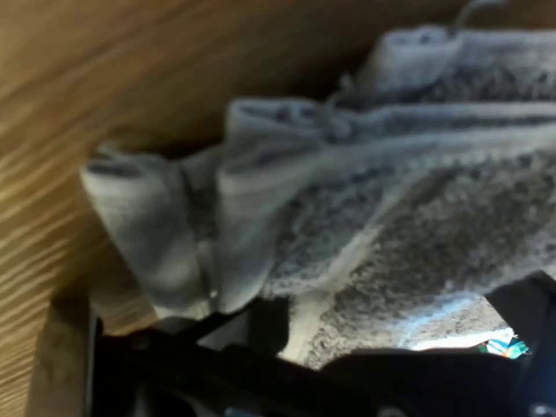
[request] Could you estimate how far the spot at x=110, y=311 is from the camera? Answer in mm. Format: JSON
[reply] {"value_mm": 124}
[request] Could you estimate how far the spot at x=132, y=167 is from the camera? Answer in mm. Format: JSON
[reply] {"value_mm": 82}
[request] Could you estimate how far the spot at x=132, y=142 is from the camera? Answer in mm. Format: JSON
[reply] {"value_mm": 81}
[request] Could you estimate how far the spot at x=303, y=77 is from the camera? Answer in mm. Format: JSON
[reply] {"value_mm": 81}
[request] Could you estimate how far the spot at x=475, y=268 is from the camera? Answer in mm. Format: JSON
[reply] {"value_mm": 123}
